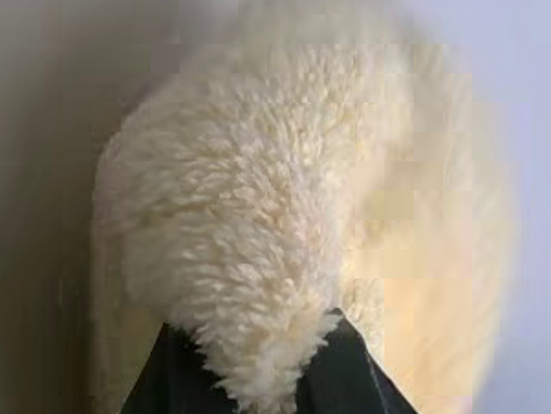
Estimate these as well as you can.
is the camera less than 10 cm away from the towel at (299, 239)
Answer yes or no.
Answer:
Yes.
